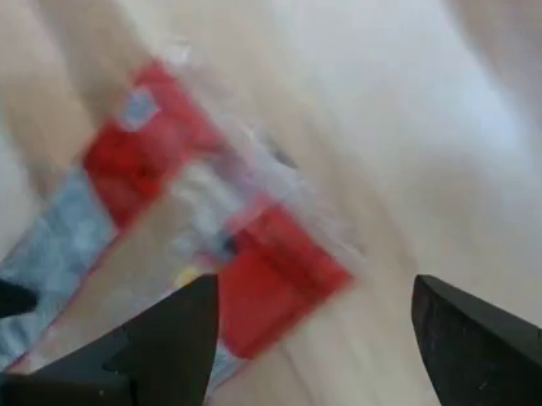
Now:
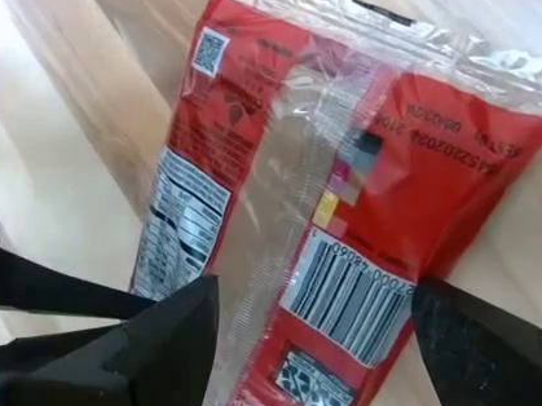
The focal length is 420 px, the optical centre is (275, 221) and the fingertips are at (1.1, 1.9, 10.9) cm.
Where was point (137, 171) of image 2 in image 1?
[45, 164]
